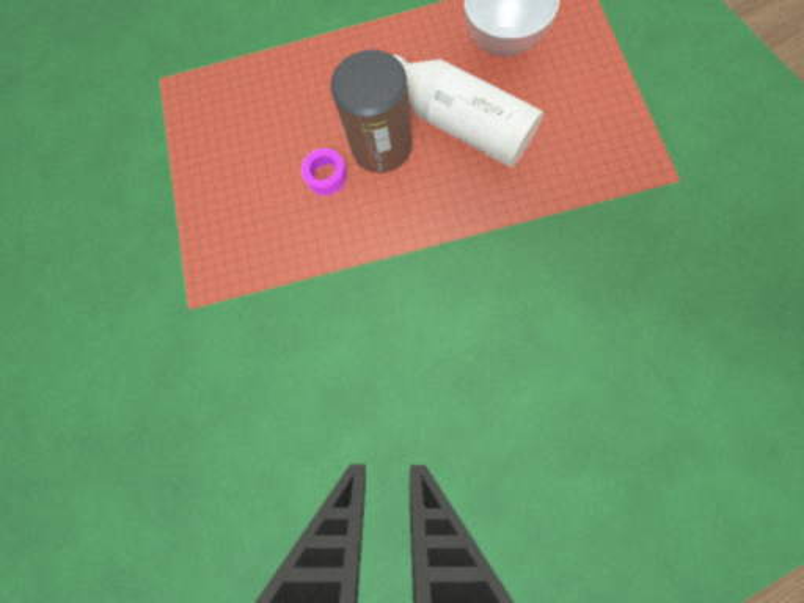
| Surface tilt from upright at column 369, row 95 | 90 deg |
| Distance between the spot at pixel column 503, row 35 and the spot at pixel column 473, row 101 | 15.9 cm |
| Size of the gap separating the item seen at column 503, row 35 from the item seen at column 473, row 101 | 4.5 cm |
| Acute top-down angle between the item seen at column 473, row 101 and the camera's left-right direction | 34 deg |
